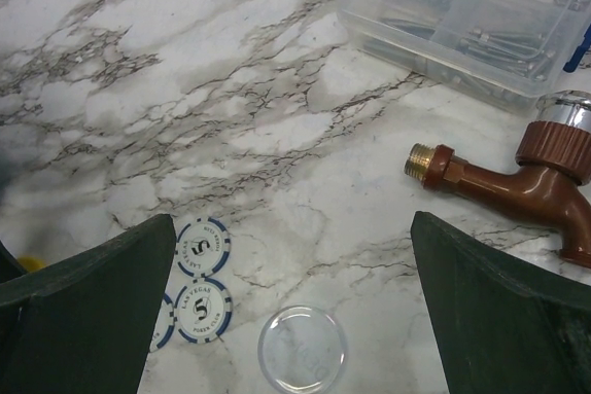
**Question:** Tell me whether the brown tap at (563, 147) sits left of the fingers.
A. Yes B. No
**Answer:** B

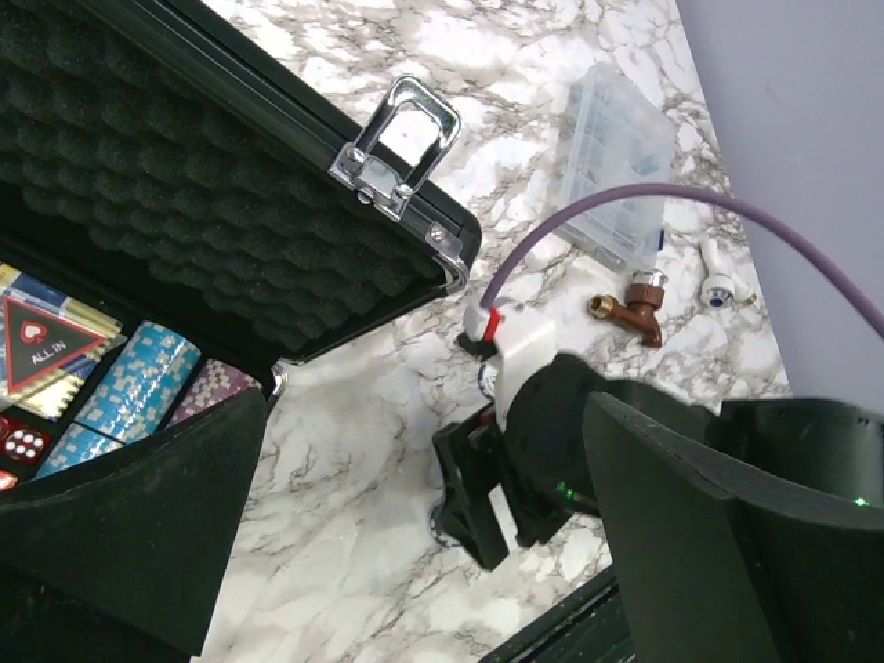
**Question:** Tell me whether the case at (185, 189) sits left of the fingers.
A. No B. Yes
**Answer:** B

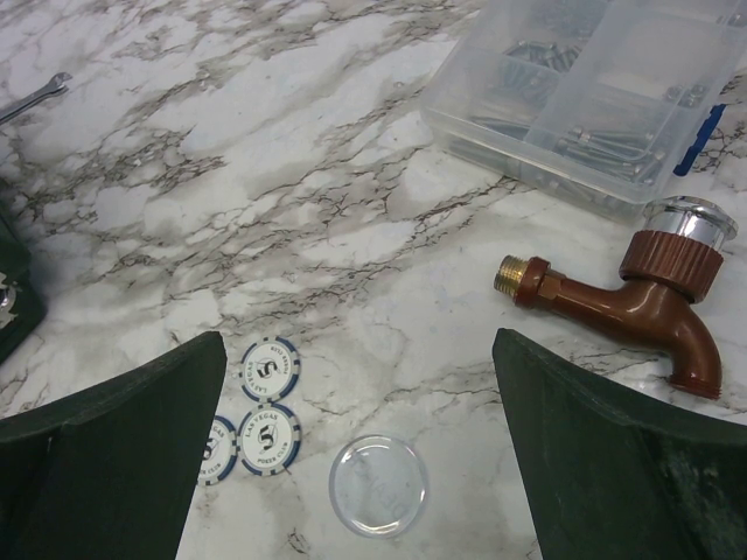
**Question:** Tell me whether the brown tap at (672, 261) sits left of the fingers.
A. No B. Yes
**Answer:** A

